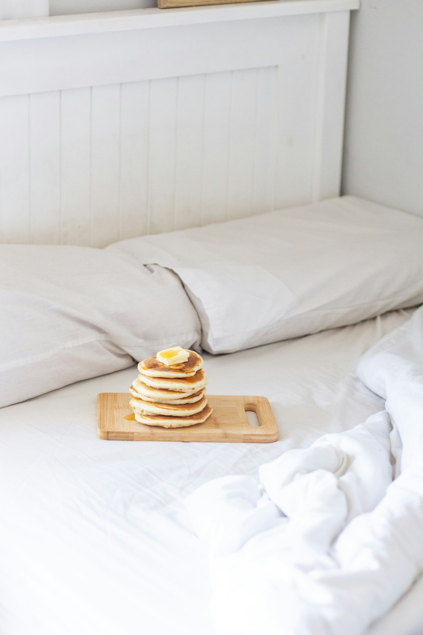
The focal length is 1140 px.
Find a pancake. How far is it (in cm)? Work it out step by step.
Position in the image: (174, 419)
Edges: (135, 420), (209, 416)
Apparent span = √((209 − 135)² + (420 − 416)²) = 74 px
Actual span ≈ 10.9 cm
Distance from the camera = focal length × actual span ÷ apparent span = 1140 × 10.9 ÷ 74 = 167.9 cm
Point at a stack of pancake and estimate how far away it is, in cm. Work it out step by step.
Position in the image: (171, 393)
Edges: (130, 399), (205, 388)
Apparent span = √((205 − 130)² + (399 − 388)²) = 76 px
Actual span ≈ 11.1 cm
Distance from the camera = focal length × actual span ÷ apparent span = 1140 × 11.1 ÷ 76 = 166.5 cm
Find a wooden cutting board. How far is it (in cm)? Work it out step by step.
Position in the image: (209, 430)
Edges: (97, 420), (274, 423)
Apparent span = √((274 − 97)² + (423 − 420)²) = 177 px
Actual span ≈ 26.6 cm
Distance from the camera = focal length × actual span ÷ apparent span = 1140 × 26.6 ÷ 177 = 171.3 cm
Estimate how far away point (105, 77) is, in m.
2.085
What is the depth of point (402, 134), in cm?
239.7
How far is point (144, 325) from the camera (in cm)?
188.9
